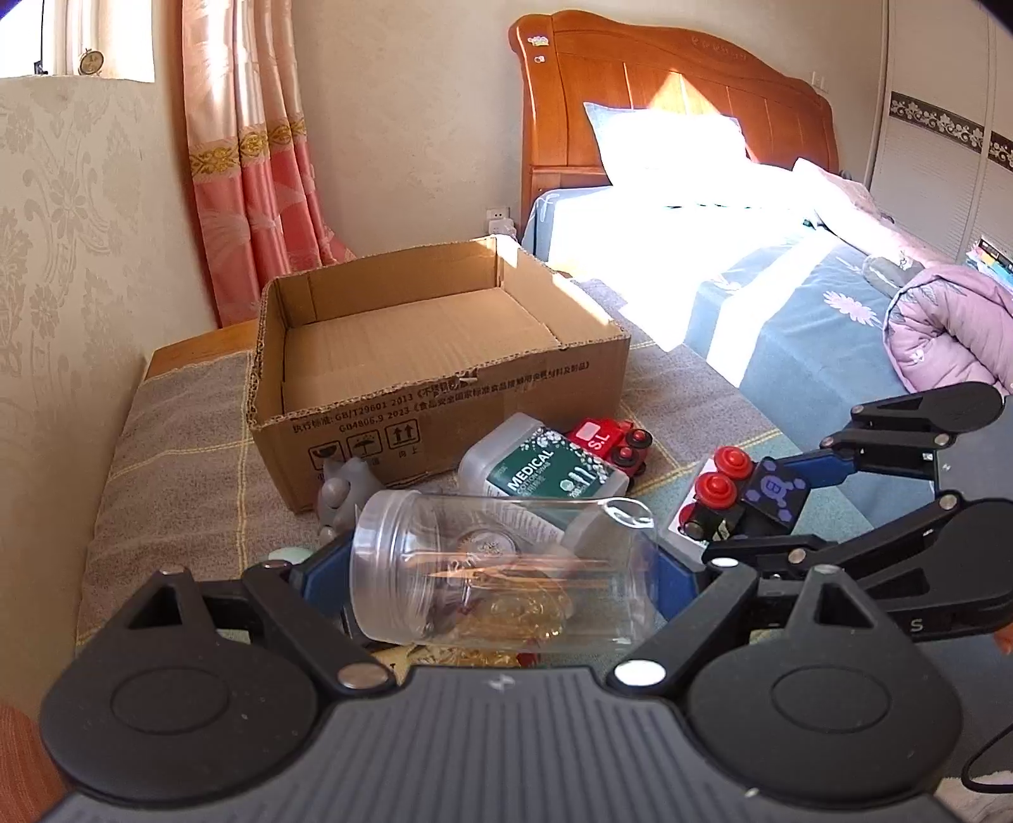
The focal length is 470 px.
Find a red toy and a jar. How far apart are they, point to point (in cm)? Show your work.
Red toy: at (620, 444), depth ≈ 31.1 cm
Jar: at (466, 573), depth ≈ 11.8 cm
Offset in the image plane ≈ 9.4 cm
Depth offset = 31.1 − 11.8 = 19.3 cm
Straight-line distance = √(offset in the image plane² + depth offset²) = √(9.4² + 19.3²) = 21.5 cm
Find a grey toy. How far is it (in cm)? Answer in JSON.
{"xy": [349, 484], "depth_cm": 24.9}
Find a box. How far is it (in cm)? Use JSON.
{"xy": [396, 358], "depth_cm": 40.0}
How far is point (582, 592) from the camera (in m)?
0.12
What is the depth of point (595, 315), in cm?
34.9
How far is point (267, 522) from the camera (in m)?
0.29
